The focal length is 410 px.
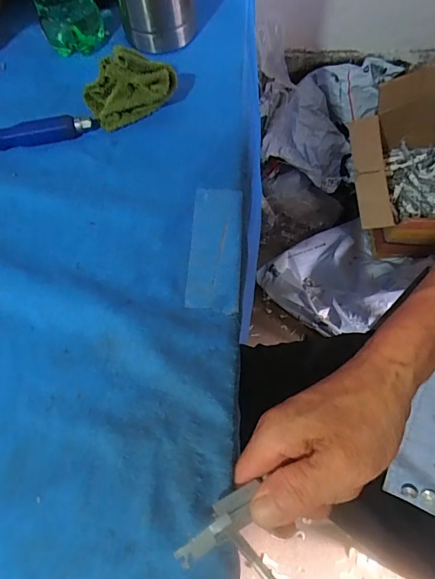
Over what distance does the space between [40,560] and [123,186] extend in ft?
0.929

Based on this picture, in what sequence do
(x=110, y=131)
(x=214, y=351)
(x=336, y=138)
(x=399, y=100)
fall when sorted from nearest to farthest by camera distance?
(x=214, y=351), (x=110, y=131), (x=399, y=100), (x=336, y=138)

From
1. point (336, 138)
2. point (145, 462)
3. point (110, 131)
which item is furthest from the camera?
point (336, 138)

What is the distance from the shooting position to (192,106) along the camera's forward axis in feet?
1.340

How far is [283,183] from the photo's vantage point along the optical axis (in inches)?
38.51

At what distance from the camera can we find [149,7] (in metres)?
0.405

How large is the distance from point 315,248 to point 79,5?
0.744 metres

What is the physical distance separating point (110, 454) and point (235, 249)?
6.99 inches

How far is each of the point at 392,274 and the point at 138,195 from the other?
2.355 feet

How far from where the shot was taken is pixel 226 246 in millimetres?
338

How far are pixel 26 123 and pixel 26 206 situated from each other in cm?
9.0

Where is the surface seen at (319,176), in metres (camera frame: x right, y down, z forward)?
(0.237, -0.261, 0.959)

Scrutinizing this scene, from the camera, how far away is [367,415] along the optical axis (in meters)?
0.235

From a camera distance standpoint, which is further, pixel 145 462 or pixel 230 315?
pixel 230 315

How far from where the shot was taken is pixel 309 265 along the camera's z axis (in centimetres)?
100.9

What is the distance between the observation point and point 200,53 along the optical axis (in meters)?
0.435

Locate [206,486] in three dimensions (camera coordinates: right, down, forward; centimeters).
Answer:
(-0.7, 12.6, 26.5)

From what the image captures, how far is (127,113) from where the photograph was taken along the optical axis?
1.280 ft

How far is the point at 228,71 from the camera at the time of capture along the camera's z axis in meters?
0.422

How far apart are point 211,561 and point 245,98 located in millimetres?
402

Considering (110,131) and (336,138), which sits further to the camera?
(336,138)

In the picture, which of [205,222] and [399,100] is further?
[399,100]

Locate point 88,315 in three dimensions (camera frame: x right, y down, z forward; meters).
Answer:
(-0.098, 0.020, 0.315)
